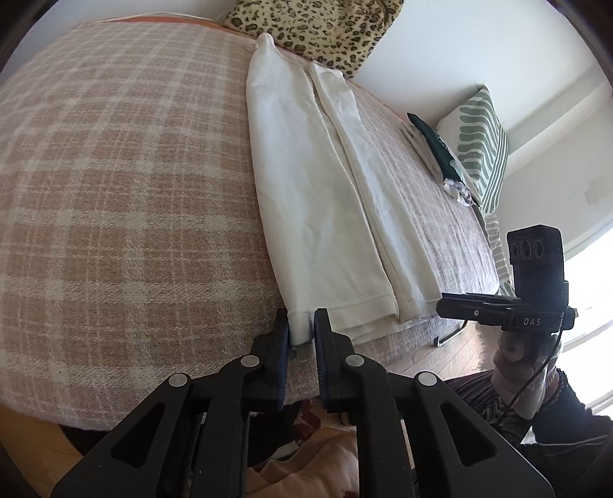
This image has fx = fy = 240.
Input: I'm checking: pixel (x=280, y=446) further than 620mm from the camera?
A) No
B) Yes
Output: A) No
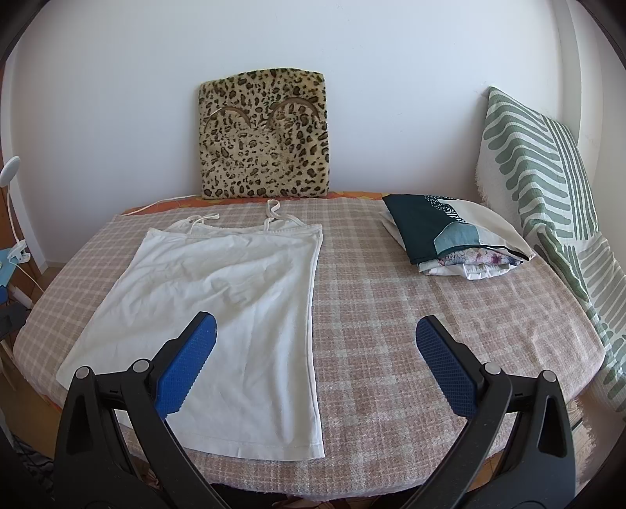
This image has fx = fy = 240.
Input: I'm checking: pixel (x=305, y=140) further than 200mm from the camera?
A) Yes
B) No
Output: A) Yes
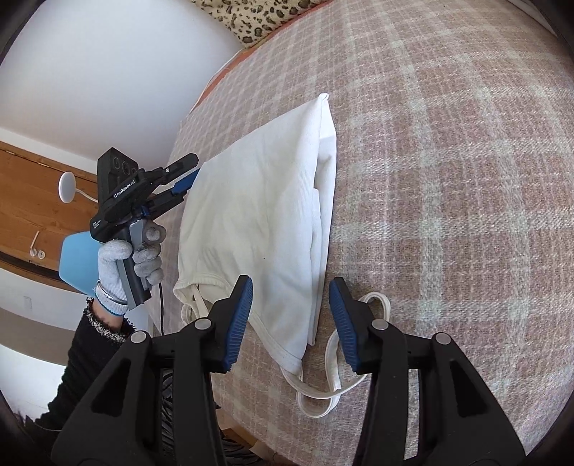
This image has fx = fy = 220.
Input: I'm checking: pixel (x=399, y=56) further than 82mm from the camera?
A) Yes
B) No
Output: A) Yes
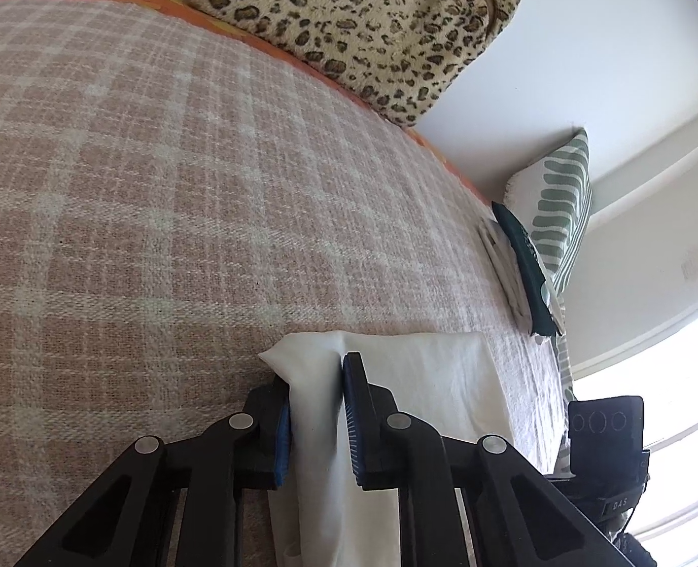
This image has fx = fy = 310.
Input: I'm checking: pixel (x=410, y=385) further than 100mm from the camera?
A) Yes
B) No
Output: A) Yes
